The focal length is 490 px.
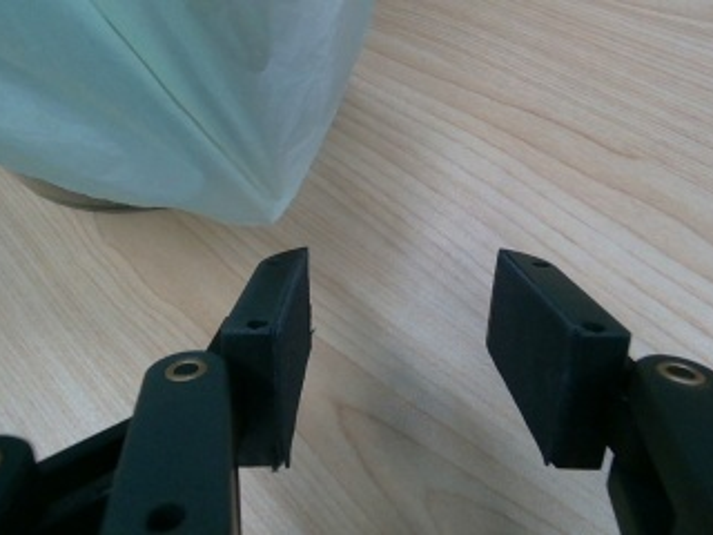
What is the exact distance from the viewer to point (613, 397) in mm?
72

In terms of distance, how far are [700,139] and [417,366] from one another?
0.424 ft

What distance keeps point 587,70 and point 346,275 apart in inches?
5.04

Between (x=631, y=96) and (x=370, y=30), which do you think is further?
(x=370, y=30)

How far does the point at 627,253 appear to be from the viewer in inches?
5.81

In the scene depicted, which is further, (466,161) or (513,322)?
(466,161)

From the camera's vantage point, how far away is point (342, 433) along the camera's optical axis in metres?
0.127

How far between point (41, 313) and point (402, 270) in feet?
0.375

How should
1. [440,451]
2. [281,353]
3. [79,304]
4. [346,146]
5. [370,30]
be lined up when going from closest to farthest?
[281,353]
[440,451]
[79,304]
[346,146]
[370,30]

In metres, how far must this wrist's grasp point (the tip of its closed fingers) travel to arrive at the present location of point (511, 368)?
0.032

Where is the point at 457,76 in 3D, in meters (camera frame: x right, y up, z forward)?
(0.040, 0.076, 0.192)

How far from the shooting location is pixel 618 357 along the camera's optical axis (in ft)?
0.231

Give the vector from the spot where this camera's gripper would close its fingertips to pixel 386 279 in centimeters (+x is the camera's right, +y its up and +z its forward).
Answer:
(0.1, 0.3, 3.6)

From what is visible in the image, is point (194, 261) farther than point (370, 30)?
No

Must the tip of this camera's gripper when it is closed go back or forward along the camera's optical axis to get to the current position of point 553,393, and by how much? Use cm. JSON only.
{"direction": "back", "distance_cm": 3.7}

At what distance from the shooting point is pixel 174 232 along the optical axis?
0.536 ft

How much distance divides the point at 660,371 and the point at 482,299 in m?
0.077

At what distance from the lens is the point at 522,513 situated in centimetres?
11.5

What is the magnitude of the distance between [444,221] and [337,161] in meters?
0.045

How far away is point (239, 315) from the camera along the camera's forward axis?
0.076 meters

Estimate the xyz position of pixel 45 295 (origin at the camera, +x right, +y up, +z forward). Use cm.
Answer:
(-10.0, -0.9, 15.4)

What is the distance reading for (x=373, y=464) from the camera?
0.123 metres

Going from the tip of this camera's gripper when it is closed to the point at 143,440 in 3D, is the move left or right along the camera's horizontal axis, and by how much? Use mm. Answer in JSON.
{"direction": "left", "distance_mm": 33}

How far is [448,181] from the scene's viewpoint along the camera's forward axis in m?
0.166

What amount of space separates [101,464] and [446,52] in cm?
19.2

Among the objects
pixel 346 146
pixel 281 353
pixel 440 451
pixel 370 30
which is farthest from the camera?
pixel 370 30

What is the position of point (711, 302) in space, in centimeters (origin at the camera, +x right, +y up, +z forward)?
(10.1, -1.0, 13.8)
